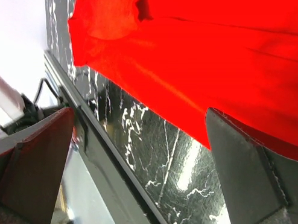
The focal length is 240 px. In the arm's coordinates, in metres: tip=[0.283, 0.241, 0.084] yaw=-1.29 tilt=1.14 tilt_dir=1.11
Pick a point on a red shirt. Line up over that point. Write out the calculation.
Red shirt: at (217, 25)
Where the gripper would land: (215, 96)
Offset right in the picture ~ 0.000 m
Offset up in the picture ~ 0.054 m
Picture right, in the arm's axes = (cos(yaw), sin(yaw)) = (cos(-1.29), sin(-1.29)) = (0.277, -0.961)
Picture up, in the arm's axes = (-sin(yaw), cos(yaw)) = (0.961, 0.277)
Move = offset right * picture right + offset up * picture up = 0.000 * (0.277, -0.961) + 0.054 * (0.961, 0.277) = (0.052, 0.015) m
New position = tip + move = (0.283, 0.241) + (0.052, 0.015) = (0.335, 0.256) m
Length of the move = sqrt(0.052**2 + 0.015**2) = 0.054 m
Lined up before the move (within 0.02 m)? 0.054 >= 0.02, so no
